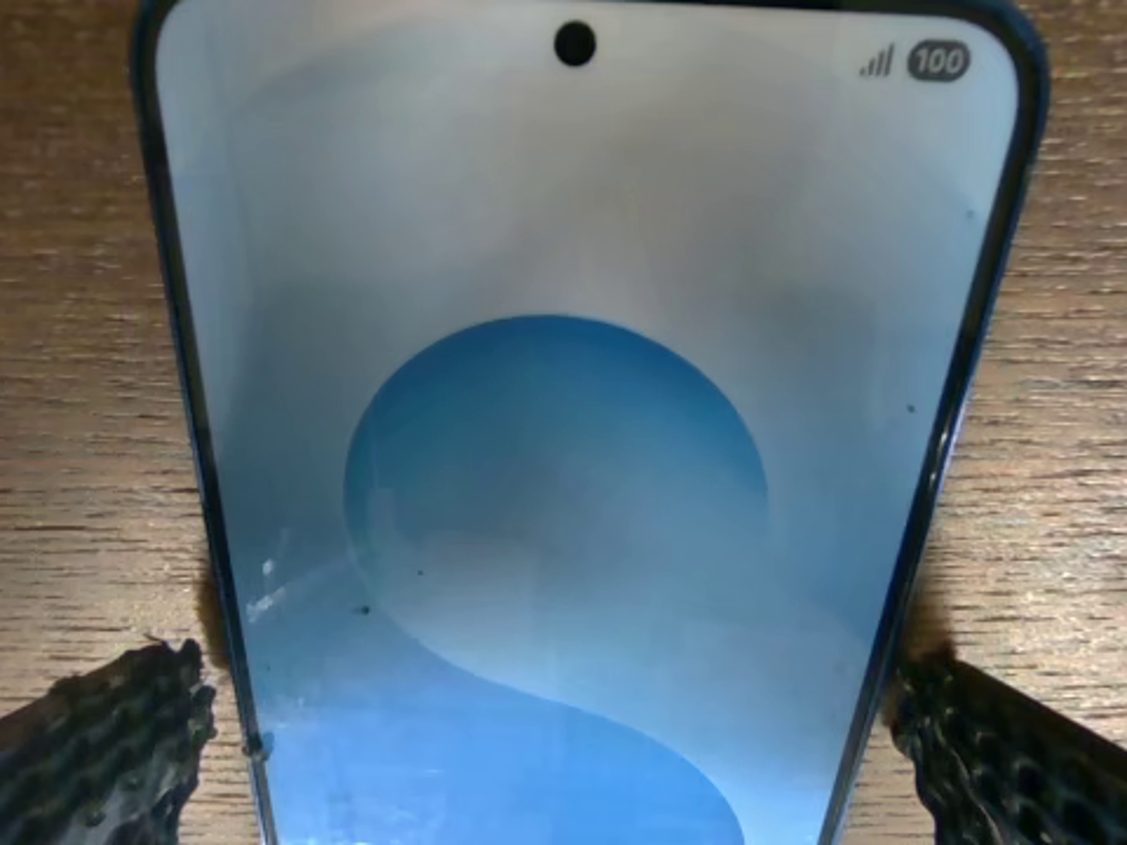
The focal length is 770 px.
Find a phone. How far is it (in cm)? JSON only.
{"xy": [585, 238], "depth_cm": 7.2}
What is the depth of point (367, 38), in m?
0.066
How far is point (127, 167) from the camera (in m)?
0.076
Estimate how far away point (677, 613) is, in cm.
8.8
